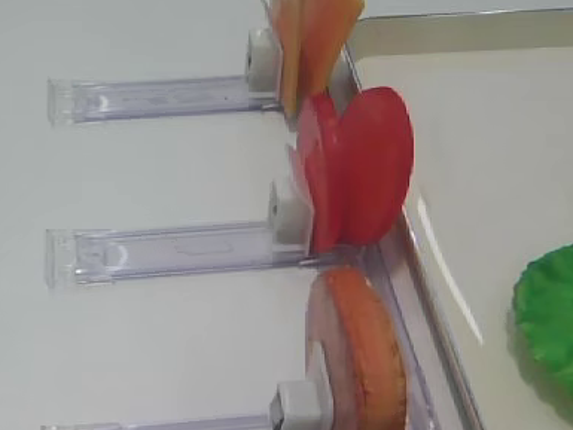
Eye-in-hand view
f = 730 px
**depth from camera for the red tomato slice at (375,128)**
about 37 cm

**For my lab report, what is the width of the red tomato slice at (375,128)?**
about 3 cm

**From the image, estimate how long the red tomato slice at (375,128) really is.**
about 8 cm

